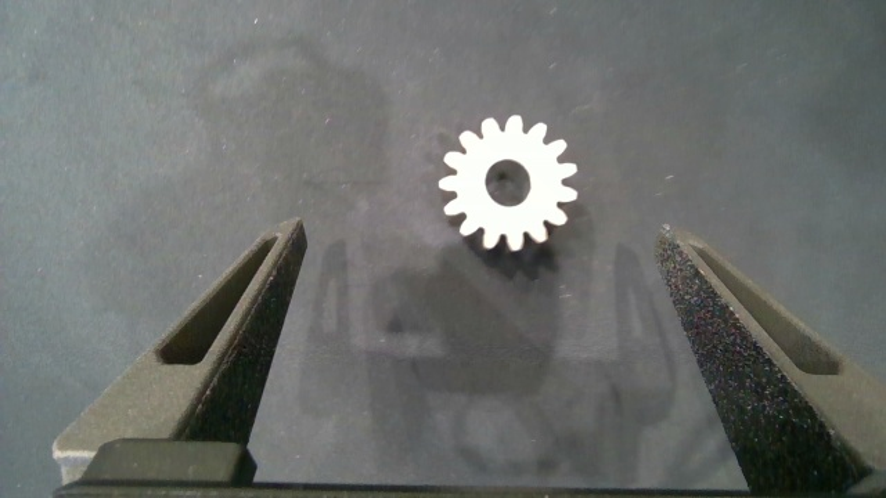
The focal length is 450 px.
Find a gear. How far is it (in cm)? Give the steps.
Location: (515, 145)
Endpoints: (460, 135), (548, 222)
Size in the image = sqrt((548 - 460)^2 + (222 - 135)^2) = 124 px
Real size: about 3.8 cm
Distance = focal length * real size / size in the image = 450 * 3.8 / 124 = 13.8 cm
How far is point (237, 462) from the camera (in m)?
0.061
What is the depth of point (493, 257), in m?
0.164
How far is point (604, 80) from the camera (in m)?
0.166
